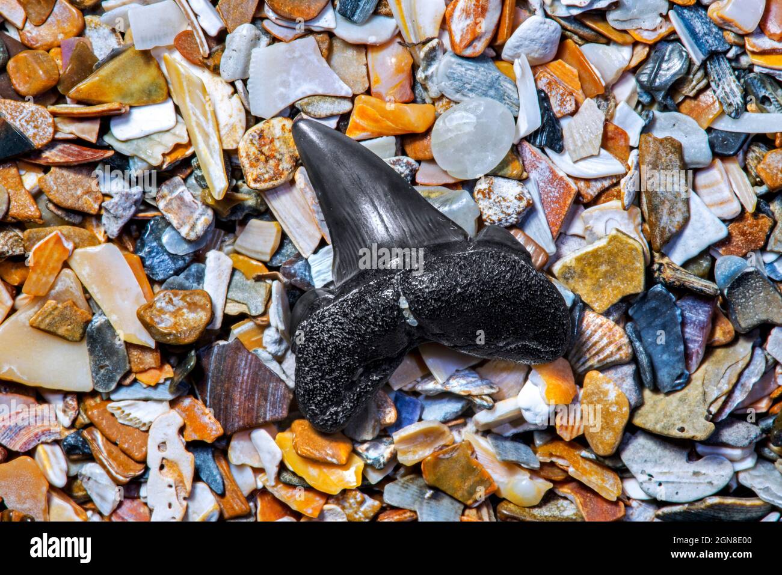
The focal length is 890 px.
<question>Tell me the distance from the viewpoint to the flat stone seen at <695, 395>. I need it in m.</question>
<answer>0.075 meters.</answer>
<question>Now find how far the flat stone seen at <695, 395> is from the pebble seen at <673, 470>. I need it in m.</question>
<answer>0.007 meters.</answer>
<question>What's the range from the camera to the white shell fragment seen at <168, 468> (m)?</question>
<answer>0.078 meters.</answer>
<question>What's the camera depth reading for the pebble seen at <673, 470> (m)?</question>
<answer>0.076 meters.</answer>
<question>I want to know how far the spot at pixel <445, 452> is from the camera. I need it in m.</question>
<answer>0.077 meters.</answer>
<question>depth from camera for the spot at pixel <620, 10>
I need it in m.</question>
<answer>0.074 meters.</answer>
